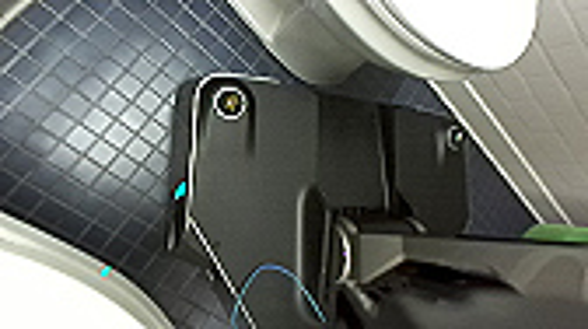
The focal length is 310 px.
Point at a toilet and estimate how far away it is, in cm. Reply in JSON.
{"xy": [442, 40], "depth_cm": 46.8}
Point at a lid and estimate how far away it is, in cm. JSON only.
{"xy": [477, 29], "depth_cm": 49.6}
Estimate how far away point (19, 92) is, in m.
0.645
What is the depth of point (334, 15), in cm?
50.2
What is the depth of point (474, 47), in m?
0.495
